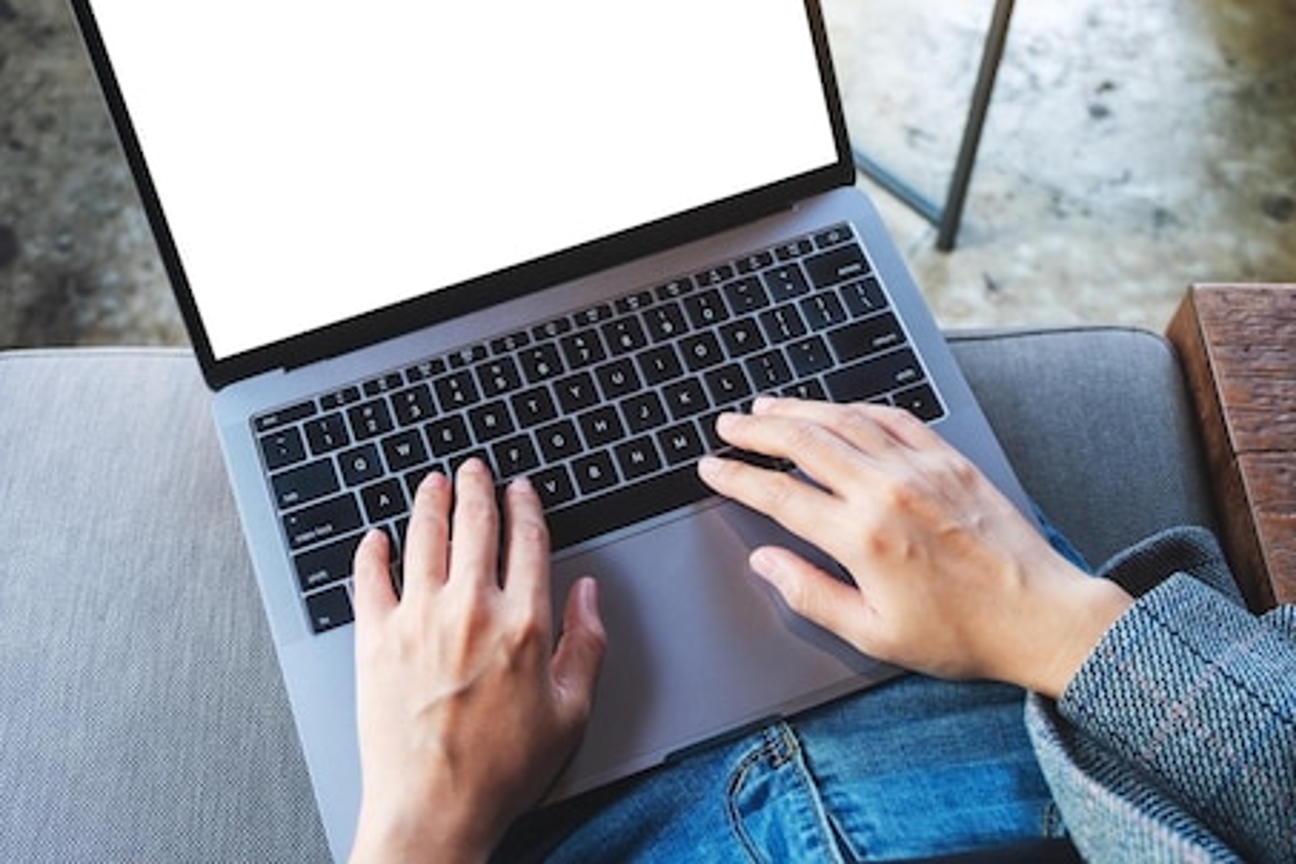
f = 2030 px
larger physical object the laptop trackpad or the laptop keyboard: The laptop keyboard
